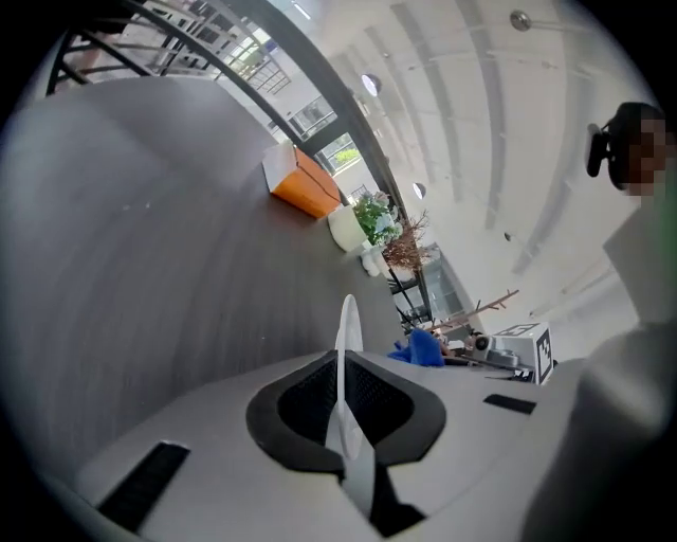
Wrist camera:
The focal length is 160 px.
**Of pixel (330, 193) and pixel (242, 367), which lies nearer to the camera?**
pixel (242, 367)

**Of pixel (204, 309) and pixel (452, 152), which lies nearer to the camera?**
pixel (204, 309)

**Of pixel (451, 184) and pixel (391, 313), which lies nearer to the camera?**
pixel (391, 313)

